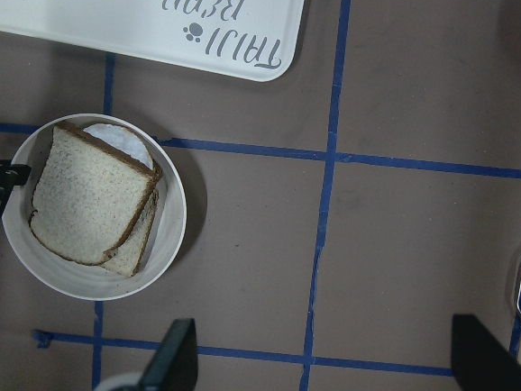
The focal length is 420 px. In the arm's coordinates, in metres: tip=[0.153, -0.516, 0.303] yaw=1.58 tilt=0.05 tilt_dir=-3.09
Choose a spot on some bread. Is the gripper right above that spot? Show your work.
Bread: pixel (93, 190)
Spot straight below the gripper: (302, 209)
Error right in the picture ≈ -0.211 m
Error up in the picture ≈ 0.030 m
Picture right, in the arm's axes = (cos(yaw), sin(yaw)) = (cos(1.58), sin(1.58)) = (-0.009, 1.000)
Picture up, in the arm's axes = (-sin(yaw), cos(yaw)) = (-1.000, -0.009)
Move = error right × picture right + error up × picture up = -0.211 × (-0.009, 1.000) + 0.030 × (-1.000, -0.009) = (-0.028, -0.211) m
Goal = tip + move = (0.153, -0.516) + (-0.028, -0.211) = (0.125, -0.727) m
Distance to move = √((-0.028)² + (-0.211)²) = 0.213 m
Lined up (within 0.02 m)? 0.213 ≥ 0.02, so no
